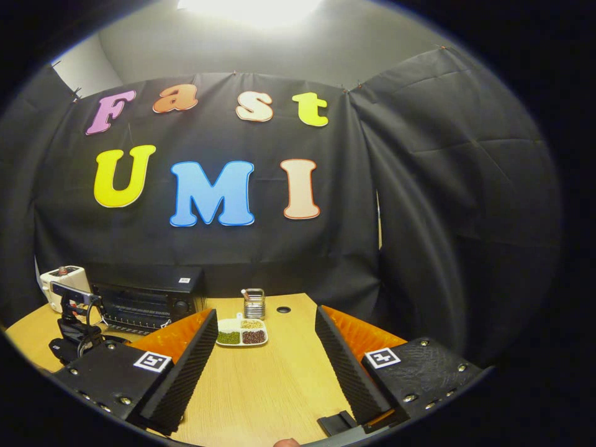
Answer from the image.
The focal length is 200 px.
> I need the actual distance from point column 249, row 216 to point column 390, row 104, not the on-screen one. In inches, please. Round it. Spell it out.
Thirty-seven inches.
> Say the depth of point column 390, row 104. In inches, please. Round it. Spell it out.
Thirty inches.
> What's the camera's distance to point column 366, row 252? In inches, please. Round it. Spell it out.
Thirty-five inches.
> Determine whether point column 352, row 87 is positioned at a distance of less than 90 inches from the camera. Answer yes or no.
Yes.
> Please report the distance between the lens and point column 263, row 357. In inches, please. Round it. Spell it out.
Fifteen inches.
